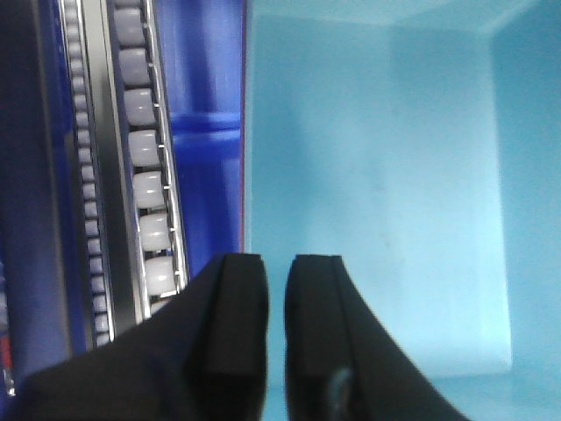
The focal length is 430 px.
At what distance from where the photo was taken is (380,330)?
0.274 feet

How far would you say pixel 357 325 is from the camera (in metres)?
0.08

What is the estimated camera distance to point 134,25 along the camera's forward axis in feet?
1.24

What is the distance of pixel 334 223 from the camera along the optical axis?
30.1 centimetres

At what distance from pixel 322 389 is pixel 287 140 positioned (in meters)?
0.24

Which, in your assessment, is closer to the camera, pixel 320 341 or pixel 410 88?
pixel 320 341

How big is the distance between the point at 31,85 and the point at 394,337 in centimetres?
29.6

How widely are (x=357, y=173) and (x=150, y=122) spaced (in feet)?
0.61

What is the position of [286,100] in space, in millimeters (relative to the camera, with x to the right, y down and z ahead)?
(11, -63, 300)

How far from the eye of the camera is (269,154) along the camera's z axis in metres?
0.30

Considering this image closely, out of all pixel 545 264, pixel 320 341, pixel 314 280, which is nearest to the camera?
pixel 320 341

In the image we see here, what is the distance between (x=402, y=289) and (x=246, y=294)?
23.8cm

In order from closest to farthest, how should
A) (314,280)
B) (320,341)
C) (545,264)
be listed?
(320,341), (314,280), (545,264)

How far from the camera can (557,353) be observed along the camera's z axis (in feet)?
0.91

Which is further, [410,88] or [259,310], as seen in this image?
[410,88]

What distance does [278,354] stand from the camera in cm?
26.9

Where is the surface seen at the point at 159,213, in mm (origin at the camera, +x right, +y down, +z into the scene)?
(-91, 18, 359)

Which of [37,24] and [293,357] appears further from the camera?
[37,24]

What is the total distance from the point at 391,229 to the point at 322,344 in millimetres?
242

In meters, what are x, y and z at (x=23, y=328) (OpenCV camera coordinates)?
(-0.153, 0.085, 0.273)

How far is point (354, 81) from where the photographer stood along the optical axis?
12.16 inches

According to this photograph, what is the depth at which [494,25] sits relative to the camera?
315 millimetres

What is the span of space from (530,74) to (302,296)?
0.28m
